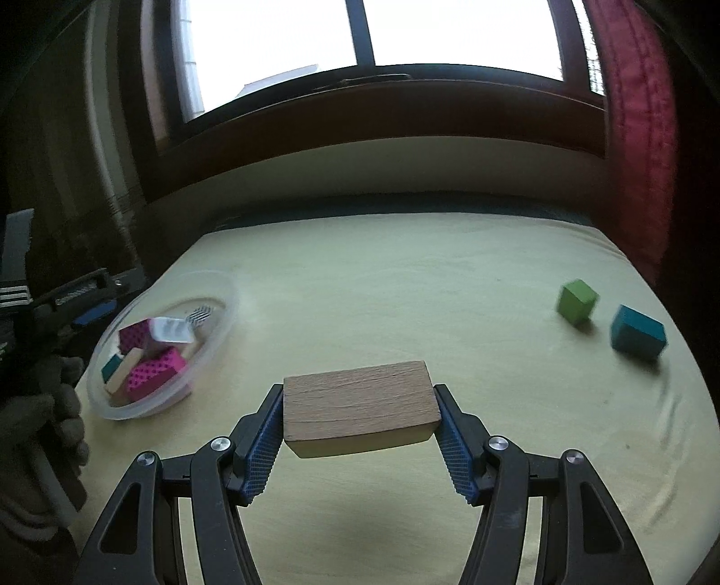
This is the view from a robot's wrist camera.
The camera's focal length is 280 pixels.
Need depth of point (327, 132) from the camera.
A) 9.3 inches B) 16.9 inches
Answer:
B
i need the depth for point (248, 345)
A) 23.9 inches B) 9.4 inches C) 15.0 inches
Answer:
B
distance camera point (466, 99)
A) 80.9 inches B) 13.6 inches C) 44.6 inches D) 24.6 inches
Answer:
B
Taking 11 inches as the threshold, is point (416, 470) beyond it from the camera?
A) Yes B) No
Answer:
B
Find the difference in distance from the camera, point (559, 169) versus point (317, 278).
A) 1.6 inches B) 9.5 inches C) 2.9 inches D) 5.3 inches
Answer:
C
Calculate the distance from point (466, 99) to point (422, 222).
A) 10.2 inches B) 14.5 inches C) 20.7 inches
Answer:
A
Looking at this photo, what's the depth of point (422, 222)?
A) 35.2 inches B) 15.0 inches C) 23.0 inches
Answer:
B
